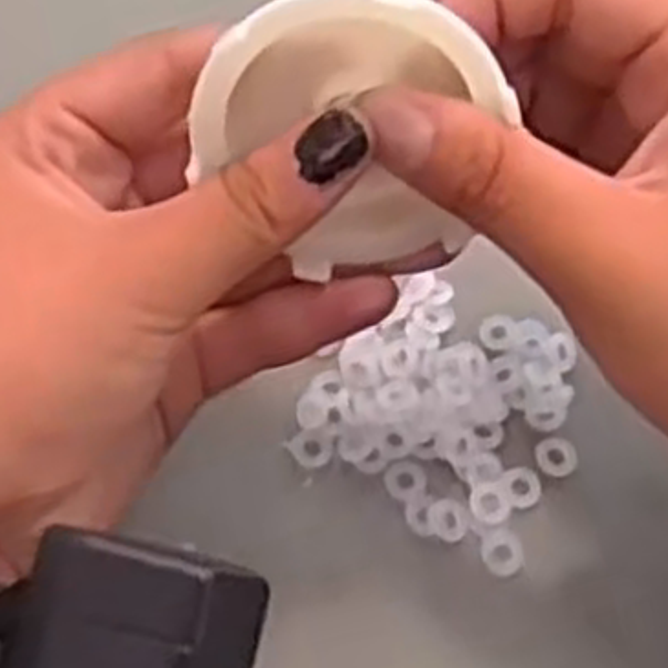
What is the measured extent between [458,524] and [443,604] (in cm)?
1.8

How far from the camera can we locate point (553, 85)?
28.8 cm

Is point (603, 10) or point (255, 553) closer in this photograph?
point (603, 10)

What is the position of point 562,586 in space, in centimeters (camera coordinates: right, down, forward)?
(4.9, 5.4, 30.8)

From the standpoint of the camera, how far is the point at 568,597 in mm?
307

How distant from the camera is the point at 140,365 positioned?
240 millimetres

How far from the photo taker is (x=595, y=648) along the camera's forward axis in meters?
0.303

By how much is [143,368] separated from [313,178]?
4.7 centimetres

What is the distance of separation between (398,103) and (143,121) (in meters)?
0.050

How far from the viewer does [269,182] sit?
0.823 ft

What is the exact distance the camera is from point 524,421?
1.062 feet

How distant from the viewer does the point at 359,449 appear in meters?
0.314

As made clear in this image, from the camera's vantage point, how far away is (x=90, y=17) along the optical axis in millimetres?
378

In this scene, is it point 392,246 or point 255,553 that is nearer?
point 392,246

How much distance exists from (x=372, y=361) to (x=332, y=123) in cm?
8.6

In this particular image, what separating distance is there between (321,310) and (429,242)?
0.084 feet

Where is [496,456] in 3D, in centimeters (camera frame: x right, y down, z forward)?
(3.7, 2.7, 31.7)

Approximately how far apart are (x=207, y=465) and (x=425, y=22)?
0.380ft

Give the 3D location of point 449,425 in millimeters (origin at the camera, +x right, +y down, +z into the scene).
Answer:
(26, 20, 317)

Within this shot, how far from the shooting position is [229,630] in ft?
0.715
